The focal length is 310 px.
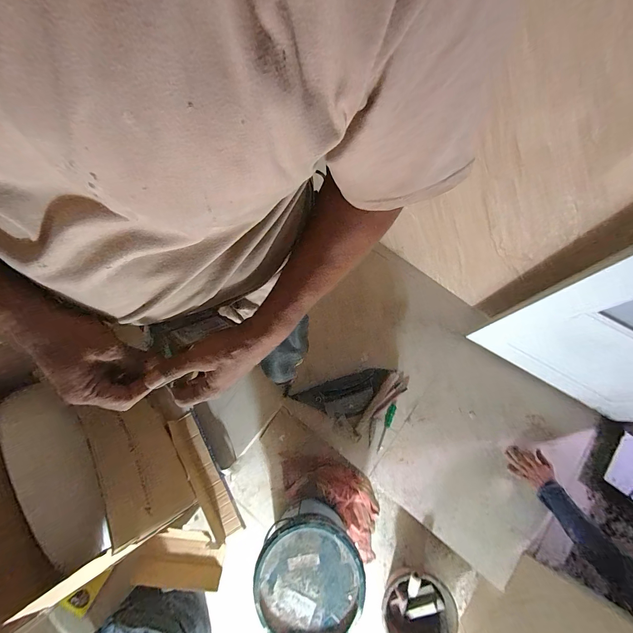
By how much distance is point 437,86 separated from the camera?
0.184 m

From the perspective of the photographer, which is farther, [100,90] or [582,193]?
[582,193]

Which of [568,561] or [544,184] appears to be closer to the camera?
[544,184]

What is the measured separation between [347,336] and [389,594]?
908 millimetres

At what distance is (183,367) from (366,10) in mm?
322

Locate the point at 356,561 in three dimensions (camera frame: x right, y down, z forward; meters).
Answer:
(0.113, 0.687, 0.874)

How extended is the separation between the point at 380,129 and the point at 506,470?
4.470 feet

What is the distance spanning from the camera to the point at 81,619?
100.1cm

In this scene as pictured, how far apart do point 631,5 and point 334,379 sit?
1.146 metres

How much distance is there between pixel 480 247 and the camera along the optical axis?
107.6 cm

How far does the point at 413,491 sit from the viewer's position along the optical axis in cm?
113.3

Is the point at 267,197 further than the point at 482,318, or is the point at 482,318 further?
the point at 482,318

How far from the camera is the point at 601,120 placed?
1.976 ft

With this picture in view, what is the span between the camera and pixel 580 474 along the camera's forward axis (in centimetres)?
117.7

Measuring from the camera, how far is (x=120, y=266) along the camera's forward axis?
269 mm

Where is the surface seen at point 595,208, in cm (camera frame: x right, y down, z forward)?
(65.2, -25.3, 72.9)

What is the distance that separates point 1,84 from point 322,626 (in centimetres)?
116.7

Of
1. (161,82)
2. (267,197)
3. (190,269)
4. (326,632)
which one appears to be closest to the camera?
(161,82)

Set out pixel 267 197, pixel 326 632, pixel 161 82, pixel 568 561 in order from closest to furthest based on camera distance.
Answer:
pixel 161 82, pixel 267 197, pixel 326 632, pixel 568 561

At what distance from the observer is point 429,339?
1373mm

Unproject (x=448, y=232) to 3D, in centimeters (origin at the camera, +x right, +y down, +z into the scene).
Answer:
(47.3, -30.4, 112.0)

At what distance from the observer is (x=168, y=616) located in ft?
3.109

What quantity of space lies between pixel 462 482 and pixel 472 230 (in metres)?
0.909
